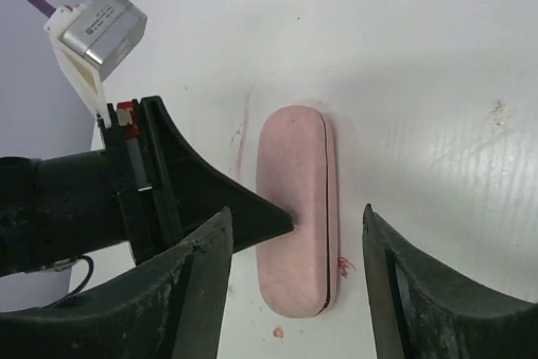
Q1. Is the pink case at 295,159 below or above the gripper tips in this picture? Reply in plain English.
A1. In the picture, the pink case at 295,159 is above the gripper tips.

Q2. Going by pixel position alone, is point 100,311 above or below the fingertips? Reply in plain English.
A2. Point 100,311 appears below the fingertips in the image.

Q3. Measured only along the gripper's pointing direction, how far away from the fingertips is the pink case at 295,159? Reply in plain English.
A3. Along the gripper's pointing direction, the pink case at 295,159 lies ahead of the fingertips by 0.122 m.

